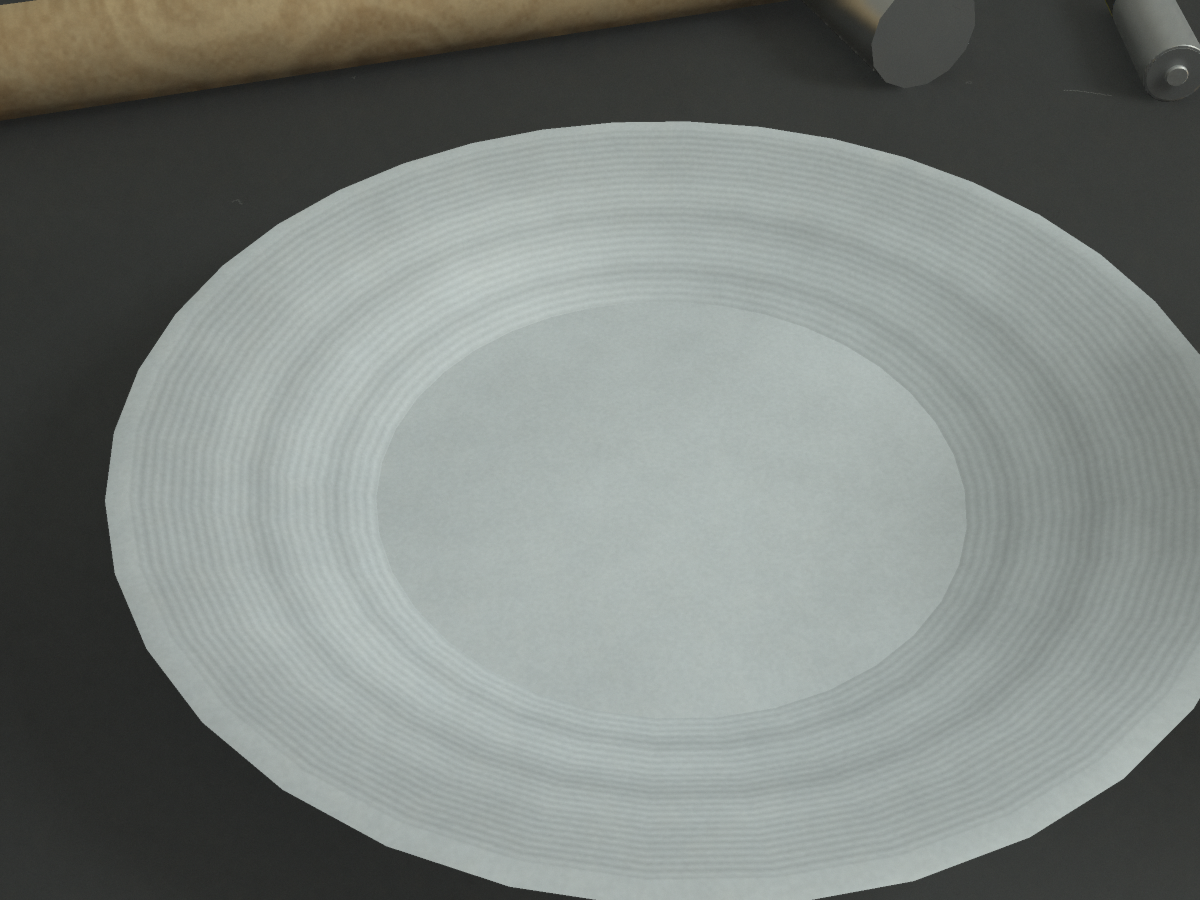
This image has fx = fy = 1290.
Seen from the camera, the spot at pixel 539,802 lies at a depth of 15.2 cm.
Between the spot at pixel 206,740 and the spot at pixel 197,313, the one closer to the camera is the spot at pixel 206,740.
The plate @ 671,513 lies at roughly 20.2 cm from the camera.
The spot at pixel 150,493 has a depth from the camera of 18.3 cm.
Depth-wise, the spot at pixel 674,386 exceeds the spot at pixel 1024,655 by 5.3 cm.
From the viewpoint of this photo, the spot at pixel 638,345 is 23.3 cm away.
